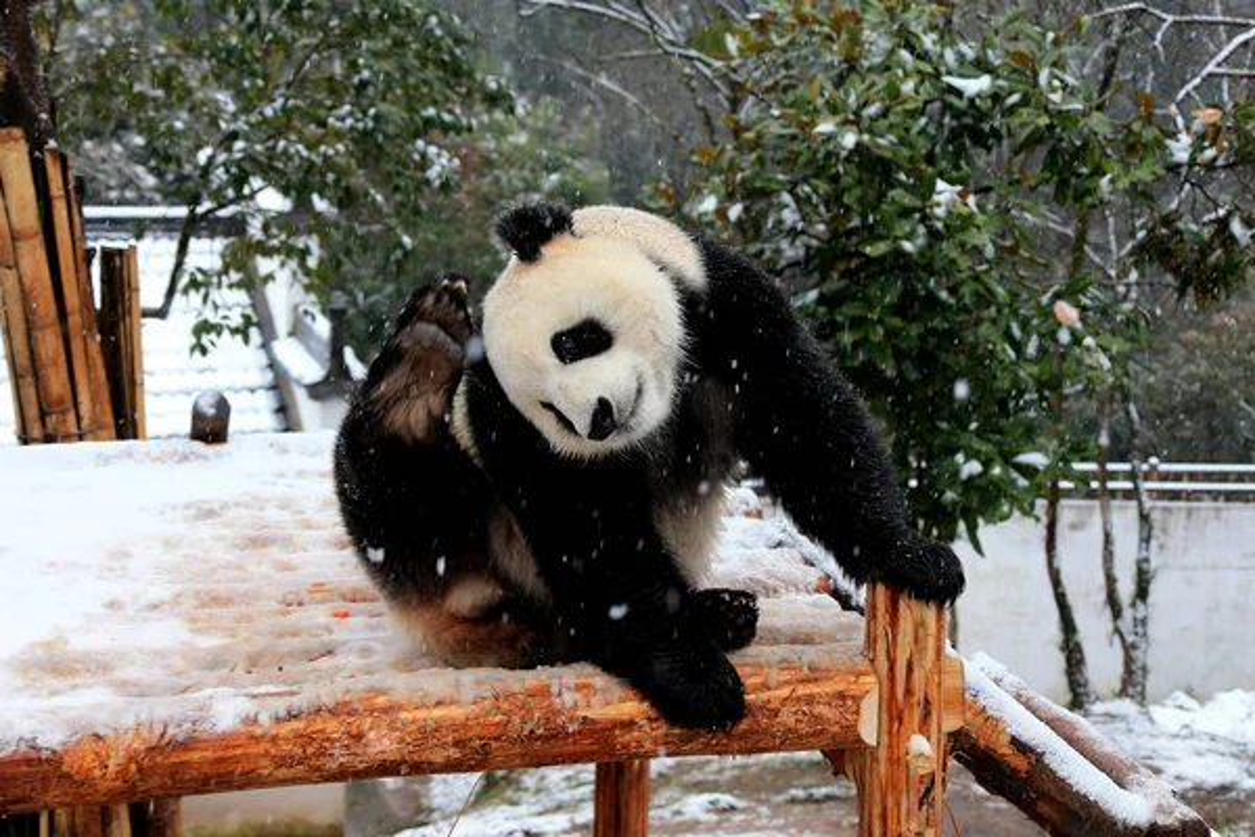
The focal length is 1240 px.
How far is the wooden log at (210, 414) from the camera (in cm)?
409.4
